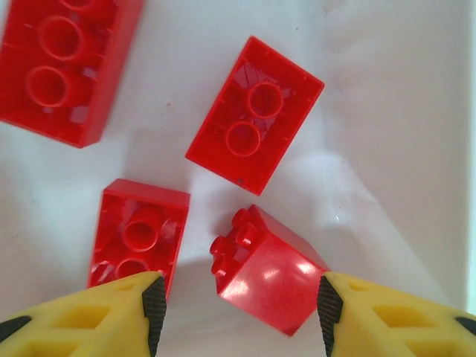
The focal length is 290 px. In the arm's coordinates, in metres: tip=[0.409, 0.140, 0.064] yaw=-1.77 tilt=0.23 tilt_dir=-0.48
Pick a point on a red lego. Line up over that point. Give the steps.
Red lego: pixel (271, 282)
Going straight down, the gripper lands at: (239, 258)
Gap right in the picture ≈ 0.013 m
Gap up in the picture ≈ -0.009 m
Picture right, in the arm's axes = (cos(yaw), sin(yaw)) = (cos(-1.77), sin(-1.77)) = (-0.198, -0.980)
Picture up, in the arm's axes = (-sin(yaw), cos(yaw)) = (0.980, -0.198)
Move = gap right · picture right + gap up · picture up = 0.013 · (-0.198, -0.980) + (-0.009) · (0.980, -0.198) = (-0.011, -0.011) m
New position = tip + move = (0.409, 0.140) + (-0.011, -0.011) = (0.398, 0.129) m
Length of the move = √((-0.011)² + (-0.011)²) = 0.016 m
Lined up to begin with (within 0.02 m)? 0.016 < 0.02, so yes
